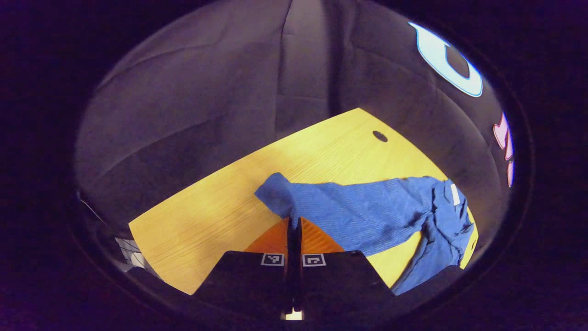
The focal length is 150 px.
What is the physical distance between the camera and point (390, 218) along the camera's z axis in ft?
0.58

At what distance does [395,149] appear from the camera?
327 mm

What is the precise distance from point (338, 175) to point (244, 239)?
0.18 m

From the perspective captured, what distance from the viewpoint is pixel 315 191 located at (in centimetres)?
20.0

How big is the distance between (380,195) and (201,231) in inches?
10.66

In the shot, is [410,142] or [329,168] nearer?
[329,168]

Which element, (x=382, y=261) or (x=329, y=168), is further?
(x=329, y=168)

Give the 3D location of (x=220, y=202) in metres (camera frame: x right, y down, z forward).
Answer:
(-0.097, 0.050, 0.174)

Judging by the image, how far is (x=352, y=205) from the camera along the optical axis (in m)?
0.19

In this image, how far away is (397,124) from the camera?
37.8 centimetres

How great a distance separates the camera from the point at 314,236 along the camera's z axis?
0.10 meters

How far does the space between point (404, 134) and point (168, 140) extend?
0.77 metres

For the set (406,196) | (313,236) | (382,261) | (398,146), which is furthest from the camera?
(398,146)

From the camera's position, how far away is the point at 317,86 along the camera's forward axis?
470 millimetres

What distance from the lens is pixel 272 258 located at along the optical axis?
6.7 cm

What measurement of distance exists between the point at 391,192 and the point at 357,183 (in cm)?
6.9

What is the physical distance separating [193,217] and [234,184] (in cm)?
8.1

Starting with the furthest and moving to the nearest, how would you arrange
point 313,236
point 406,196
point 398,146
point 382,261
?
1. point 398,146
2. point 406,196
3. point 382,261
4. point 313,236

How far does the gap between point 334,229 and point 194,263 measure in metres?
0.19

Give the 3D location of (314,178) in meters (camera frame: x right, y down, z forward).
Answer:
(0.033, 0.015, 0.225)

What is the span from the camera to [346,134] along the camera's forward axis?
318 millimetres

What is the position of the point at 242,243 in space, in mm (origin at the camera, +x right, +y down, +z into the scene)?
(-60, 99, 145)

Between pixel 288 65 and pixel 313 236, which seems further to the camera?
pixel 288 65
